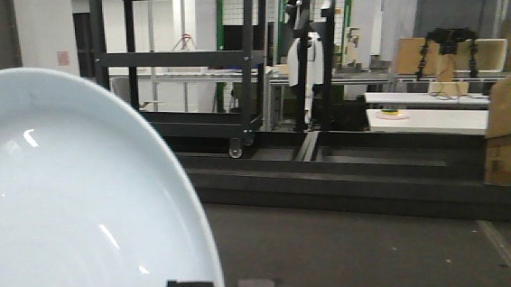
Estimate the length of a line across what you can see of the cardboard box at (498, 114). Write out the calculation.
True size ≈ 13.0 cm
Edges: (498, 81), (498, 136)
Apparent size = 136 - 81 = 55 px
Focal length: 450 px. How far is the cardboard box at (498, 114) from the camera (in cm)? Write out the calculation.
Distance = focal length * true size / apparent size = 450 * 13.0 / 55 = 106.4 cm
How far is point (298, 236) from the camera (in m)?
0.91
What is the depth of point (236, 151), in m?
1.73
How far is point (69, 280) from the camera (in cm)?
16.9
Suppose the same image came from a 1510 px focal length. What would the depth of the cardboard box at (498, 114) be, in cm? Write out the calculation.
Distance = focal length * true size / apparent size = 1510 * 13.0 / 55 = 356.9 cm
